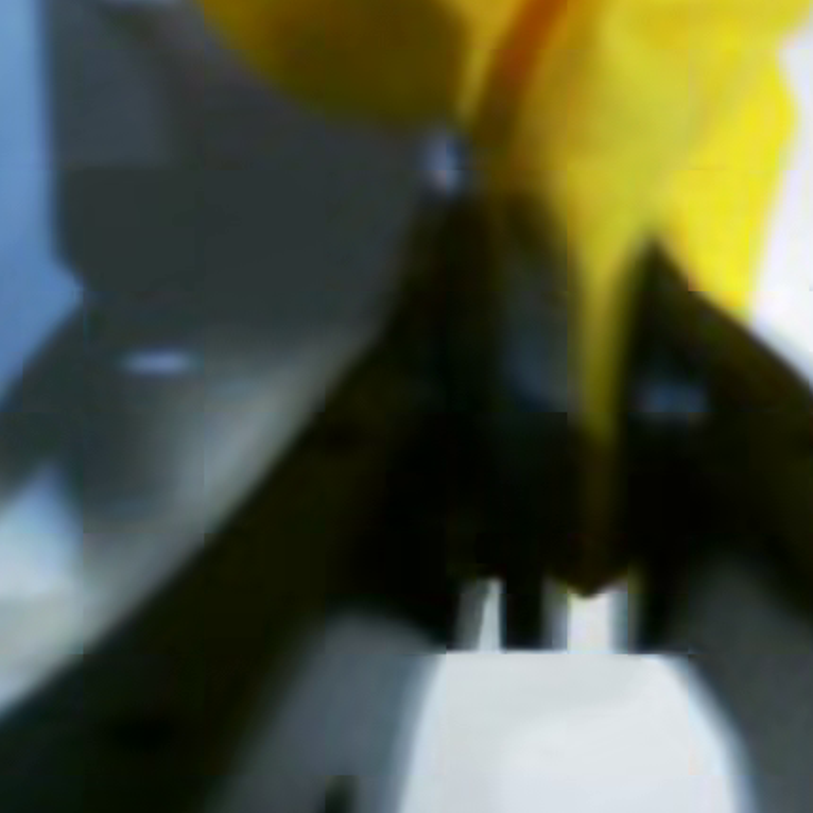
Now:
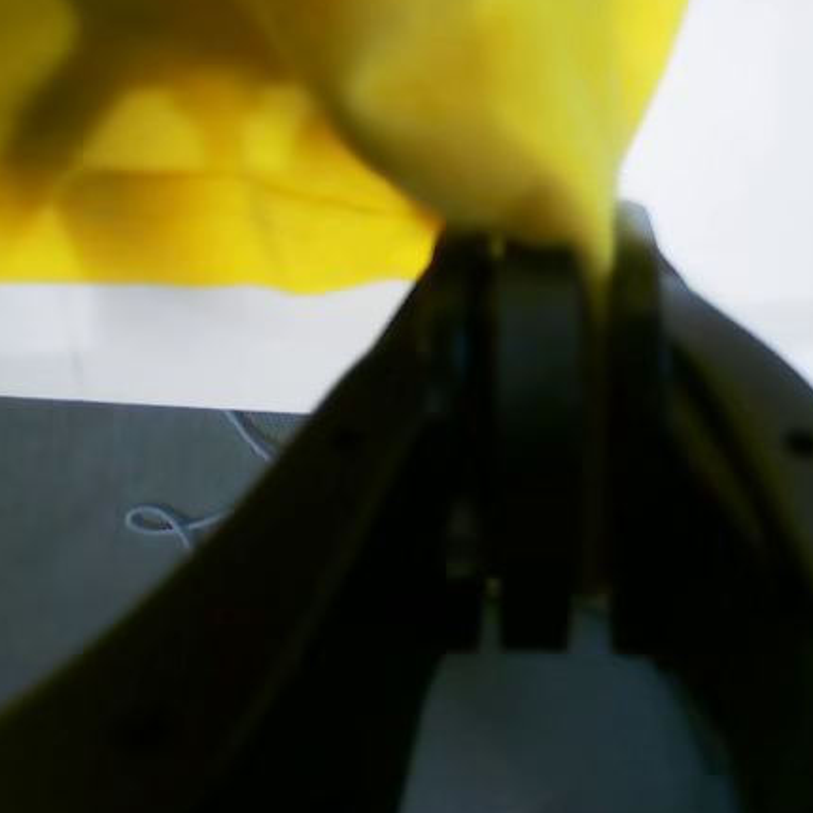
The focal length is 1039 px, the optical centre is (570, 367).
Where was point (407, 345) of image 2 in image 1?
on the gripper
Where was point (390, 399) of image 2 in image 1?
on the gripper
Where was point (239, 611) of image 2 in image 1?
on the gripper
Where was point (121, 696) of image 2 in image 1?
on the gripper
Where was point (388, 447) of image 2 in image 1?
on the gripper
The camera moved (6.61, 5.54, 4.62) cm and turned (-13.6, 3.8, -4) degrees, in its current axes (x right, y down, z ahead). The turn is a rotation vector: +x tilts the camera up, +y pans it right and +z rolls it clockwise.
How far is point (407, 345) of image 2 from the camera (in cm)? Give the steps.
Match in image 1: it moves with the camera, so can't triangulate
Depth by eye ≈ 9.2 cm
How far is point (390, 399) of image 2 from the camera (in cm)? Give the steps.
Match in image 1: it moves with the camera, so can't triangulate
Depth by eye ≈ 8.7 cm
